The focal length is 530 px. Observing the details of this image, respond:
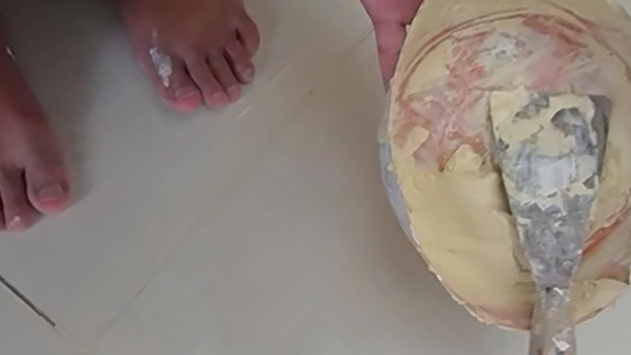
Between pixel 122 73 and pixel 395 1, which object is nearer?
pixel 395 1

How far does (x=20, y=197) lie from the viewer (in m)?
0.432

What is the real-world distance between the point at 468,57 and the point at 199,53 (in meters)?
0.231

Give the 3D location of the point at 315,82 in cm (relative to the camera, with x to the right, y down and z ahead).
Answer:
(0.2, -8.0, 47.1)

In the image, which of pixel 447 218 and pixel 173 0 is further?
pixel 173 0

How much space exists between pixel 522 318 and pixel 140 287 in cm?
28.6

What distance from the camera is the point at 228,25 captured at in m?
0.473

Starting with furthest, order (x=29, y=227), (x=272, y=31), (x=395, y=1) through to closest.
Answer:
(x=272, y=31), (x=29, y=227), (x=395, y=1)

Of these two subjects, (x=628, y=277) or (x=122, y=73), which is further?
(x=122, y=73)

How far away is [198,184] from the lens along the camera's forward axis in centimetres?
44.8

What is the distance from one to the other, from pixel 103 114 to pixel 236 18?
137 millimetres

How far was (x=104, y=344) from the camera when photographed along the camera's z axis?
401 mm

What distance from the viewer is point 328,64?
477 mm

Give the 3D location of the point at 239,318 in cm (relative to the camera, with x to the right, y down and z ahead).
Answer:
(-6.0, 11.2, 41.9)

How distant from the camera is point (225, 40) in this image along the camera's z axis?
467 millimetres

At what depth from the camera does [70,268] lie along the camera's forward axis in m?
0.422

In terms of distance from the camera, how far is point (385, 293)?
1.340ft

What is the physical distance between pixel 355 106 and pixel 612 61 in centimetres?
20.4

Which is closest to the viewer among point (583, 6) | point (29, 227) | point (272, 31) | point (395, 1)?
point (583, 6)

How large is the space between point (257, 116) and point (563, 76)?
241 mm

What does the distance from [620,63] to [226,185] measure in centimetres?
29.7

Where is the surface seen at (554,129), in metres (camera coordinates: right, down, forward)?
(0.144, -0.029, 0.314)

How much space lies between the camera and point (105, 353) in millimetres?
398
